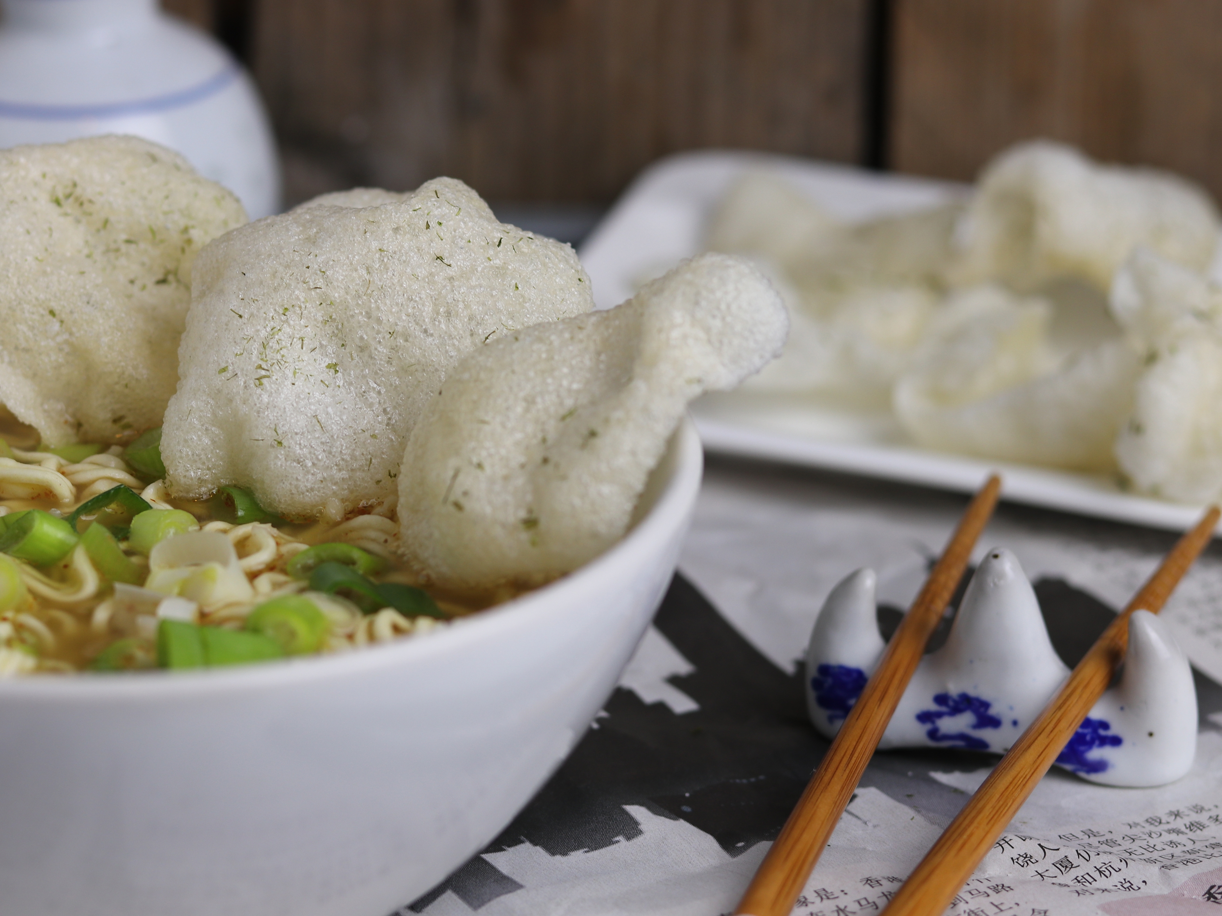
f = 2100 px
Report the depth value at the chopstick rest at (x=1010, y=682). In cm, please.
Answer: 35.2 centimetres
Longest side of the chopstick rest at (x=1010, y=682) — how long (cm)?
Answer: 6.6 centimetres
